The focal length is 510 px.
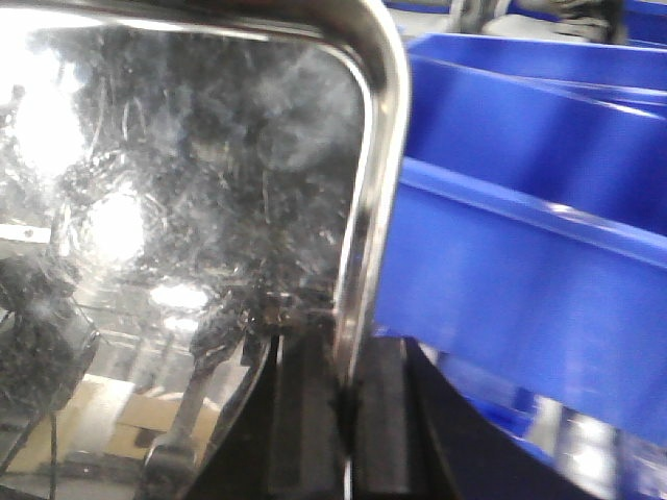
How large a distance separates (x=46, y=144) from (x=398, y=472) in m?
0.137

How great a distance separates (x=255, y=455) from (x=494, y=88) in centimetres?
69.5

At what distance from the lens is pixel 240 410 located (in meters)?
0.091

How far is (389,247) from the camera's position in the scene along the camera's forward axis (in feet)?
1.482

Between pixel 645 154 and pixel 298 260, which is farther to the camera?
pixel 645 154

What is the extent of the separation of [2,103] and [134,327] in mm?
76

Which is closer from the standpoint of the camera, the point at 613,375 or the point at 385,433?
the point at 385,433

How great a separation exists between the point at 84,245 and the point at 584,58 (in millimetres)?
779

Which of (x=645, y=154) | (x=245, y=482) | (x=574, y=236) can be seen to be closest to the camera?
(x=245, y=482)

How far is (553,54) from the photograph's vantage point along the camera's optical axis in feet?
2.514

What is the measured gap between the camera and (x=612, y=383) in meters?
0.405

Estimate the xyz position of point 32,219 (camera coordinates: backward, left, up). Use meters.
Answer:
(-0.160, 0.093, 0.004)

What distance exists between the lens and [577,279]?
0.377 m

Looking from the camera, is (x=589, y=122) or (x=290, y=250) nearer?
(x=290, y=250)

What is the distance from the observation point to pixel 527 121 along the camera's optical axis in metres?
0.687

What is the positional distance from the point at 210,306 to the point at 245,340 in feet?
0.048

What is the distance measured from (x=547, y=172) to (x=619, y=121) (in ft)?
0.346

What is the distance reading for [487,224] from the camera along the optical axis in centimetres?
39.5

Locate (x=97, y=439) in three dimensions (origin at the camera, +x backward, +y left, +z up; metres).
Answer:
(-0.159, 0.072, -0.063)

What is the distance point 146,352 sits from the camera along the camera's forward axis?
6.19 inches

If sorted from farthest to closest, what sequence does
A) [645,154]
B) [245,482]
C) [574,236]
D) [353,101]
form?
[645,154], [574,236], [353,101], [245,482]

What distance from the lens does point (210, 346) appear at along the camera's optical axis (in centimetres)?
15.5

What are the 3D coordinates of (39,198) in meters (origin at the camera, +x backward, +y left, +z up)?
(-0.158, 0.090, 0.011)
